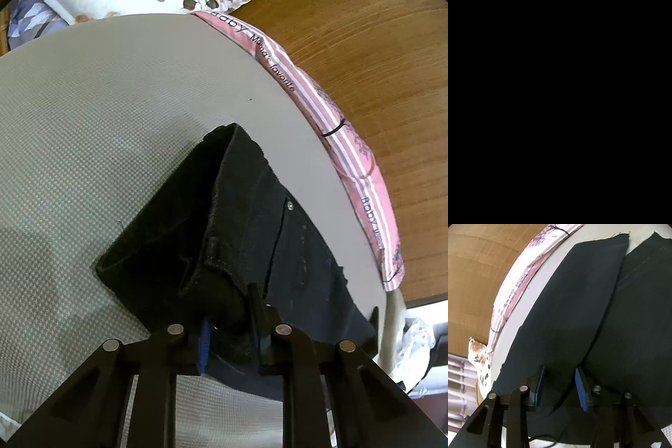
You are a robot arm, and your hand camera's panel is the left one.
Of the two, the pink striped cloth at [330, 114] and pixel [144, 226], the one nearest the camera is pixel [144, 226].
Of pixel [387, 190] and pixel [359, 72], the one sitting further away is pixel [387, 190].
Measured from the camera, pixel [402, 218] is 23.2 inches away.
The 3D distance between pixel [359, 72] and pixel [315, 119] comes to 10.0 inches.
Looking through the camera, pixel [145, 168] is about 6.8 inches away.
The vector from pixel [402, 218] to the pink striped cloth at [330, 114] has a length of 20.8 inches.
